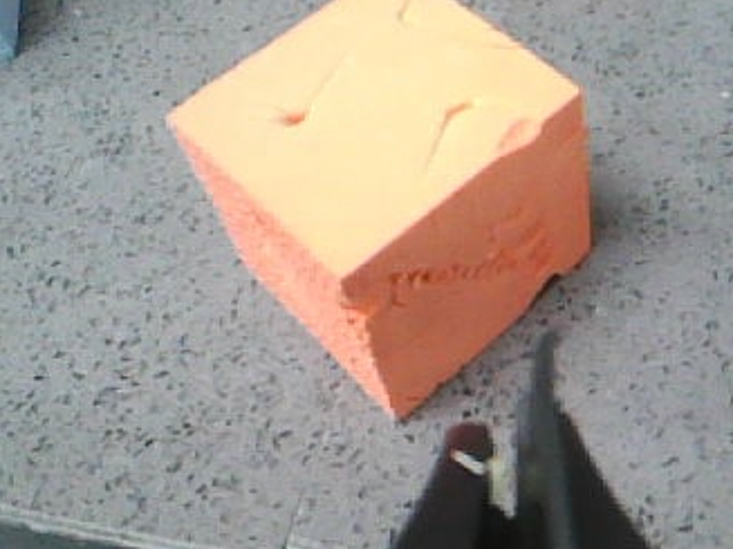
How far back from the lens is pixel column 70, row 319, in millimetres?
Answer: 282 mm
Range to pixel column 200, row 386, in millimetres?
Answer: 264 mm
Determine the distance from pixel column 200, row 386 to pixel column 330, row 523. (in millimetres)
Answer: 48 mm
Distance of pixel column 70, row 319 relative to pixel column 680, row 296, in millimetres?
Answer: 148 mm
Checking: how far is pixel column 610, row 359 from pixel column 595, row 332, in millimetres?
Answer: 8 mm
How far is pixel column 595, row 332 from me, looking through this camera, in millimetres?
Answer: 250 mm
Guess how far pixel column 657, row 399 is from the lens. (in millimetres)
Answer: 238 mm
